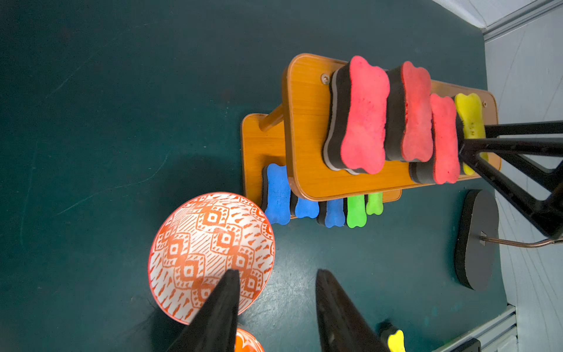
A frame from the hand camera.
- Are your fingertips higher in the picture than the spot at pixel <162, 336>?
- yes
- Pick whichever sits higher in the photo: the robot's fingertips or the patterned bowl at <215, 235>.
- the patterned bowl at <215, 235>
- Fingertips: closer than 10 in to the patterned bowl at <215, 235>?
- yes
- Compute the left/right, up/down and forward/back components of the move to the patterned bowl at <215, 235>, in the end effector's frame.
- left 2.8 in, then down 3.1 in, then forward 4.3 in
